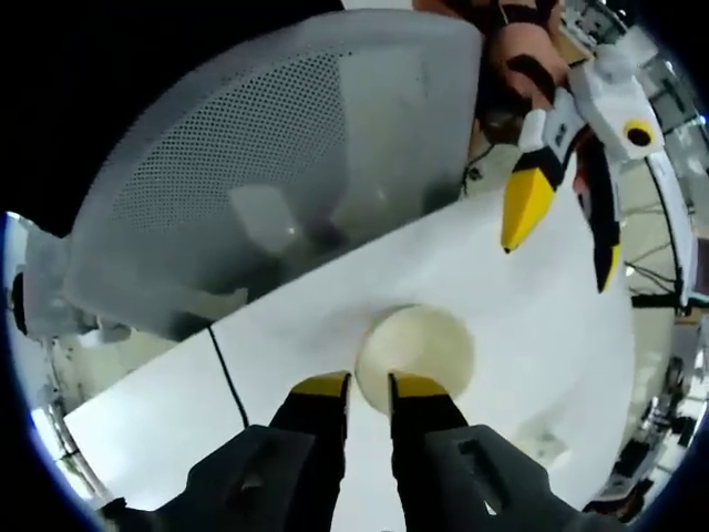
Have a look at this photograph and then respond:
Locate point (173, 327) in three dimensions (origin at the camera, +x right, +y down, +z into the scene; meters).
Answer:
(-0.253, 0.076, 0.224)

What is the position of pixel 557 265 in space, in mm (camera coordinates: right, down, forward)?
(245, -5, 228)

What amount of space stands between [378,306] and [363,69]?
203 mm

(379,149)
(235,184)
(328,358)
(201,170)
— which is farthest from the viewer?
(328,358)

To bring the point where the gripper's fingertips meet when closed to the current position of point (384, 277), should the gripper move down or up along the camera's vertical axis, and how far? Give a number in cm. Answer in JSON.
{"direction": "up", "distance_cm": 4.8}

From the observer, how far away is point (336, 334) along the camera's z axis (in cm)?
21.3

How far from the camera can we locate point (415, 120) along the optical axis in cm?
17.4

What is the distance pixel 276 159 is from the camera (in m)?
0.162

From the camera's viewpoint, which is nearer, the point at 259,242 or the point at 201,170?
the point at 201,170

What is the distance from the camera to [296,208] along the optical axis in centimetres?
20.8

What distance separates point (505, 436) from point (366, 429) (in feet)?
0.618

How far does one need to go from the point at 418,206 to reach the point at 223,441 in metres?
0.387

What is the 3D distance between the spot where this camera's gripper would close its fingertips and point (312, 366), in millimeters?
110

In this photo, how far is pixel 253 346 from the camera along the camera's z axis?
20.9 centimetres

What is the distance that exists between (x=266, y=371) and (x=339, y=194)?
0.191 metres

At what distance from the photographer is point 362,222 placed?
0.834 feet

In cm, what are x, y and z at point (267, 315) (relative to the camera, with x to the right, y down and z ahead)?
(-9.6, 4.5, 21.2)

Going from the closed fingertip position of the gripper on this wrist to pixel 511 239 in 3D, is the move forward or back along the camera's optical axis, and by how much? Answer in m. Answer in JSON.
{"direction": "back", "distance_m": 0.027}

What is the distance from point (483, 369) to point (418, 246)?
0.151 metres

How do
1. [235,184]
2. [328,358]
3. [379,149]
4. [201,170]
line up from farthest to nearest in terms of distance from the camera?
[328,358]
[379,149]
[235,184]
[201,170]

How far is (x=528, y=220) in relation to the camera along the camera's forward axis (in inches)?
3.82

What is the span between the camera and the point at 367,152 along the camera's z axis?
18.8 centimetres

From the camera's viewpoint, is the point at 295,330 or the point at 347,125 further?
the point at 295,330

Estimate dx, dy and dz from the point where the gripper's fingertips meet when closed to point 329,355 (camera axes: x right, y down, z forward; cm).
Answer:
(-4.6, 2.6, 8.4)

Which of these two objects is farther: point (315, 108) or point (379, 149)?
point (379, 149)

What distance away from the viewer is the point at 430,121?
0.178 metres

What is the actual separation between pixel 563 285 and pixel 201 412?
49.0cm
